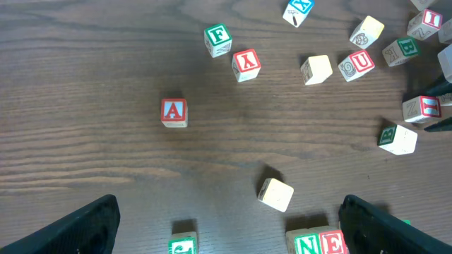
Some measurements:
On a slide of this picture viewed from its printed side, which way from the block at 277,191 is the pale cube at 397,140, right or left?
right

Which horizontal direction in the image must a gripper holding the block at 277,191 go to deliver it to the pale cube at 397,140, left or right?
right

